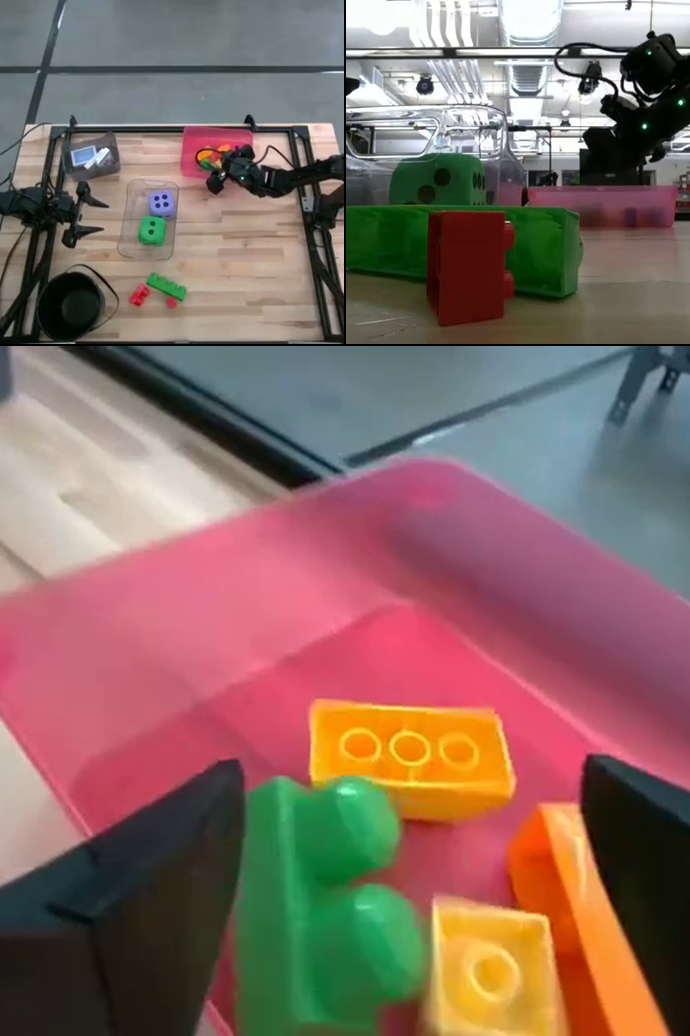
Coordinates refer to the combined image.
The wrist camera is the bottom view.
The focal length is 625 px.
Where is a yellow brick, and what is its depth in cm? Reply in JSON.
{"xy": [487, 973], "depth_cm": 15.5}
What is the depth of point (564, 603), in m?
0.241
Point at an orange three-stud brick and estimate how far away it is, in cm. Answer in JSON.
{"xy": [409, 757], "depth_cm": 20.3}
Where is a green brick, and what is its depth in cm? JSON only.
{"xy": [329, 908], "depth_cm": 14.9}
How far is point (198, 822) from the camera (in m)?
0.081
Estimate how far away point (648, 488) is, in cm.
218.9
